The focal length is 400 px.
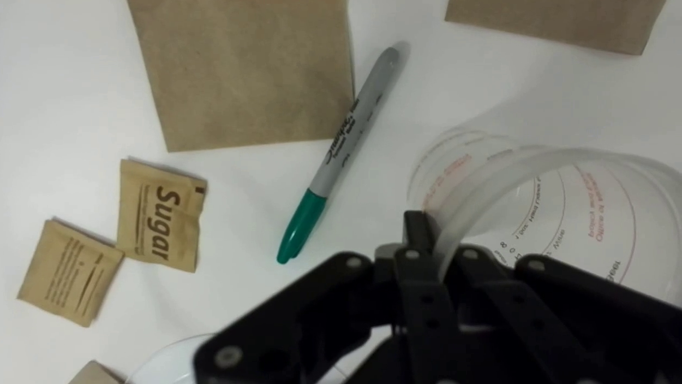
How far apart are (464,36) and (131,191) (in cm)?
20.0

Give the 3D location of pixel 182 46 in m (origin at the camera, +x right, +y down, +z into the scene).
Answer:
(-0.081, -0.074, 0.205)

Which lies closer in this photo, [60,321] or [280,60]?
[280,60]

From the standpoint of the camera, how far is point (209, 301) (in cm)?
25.6

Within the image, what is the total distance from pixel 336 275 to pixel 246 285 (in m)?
0.154

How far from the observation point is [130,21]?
0.667 ft

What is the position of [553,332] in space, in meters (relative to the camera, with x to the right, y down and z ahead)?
(0.045, 0.030, 0.084)

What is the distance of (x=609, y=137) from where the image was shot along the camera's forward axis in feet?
0.715

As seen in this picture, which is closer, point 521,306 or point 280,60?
point 521,306

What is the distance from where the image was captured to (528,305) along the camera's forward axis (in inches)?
3.71

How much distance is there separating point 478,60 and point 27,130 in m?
0.247

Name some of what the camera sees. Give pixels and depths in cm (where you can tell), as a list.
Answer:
- cup (581, 213)
- green-capped marker (344, 142): 21.1 cm

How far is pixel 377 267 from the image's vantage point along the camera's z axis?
0.126m

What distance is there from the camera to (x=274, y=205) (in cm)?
23.4

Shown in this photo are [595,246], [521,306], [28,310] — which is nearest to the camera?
[521,306]

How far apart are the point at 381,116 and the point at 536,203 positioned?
101 millimetres

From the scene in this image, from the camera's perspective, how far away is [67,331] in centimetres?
26.6

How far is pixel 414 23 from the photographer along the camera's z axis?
0.659ft
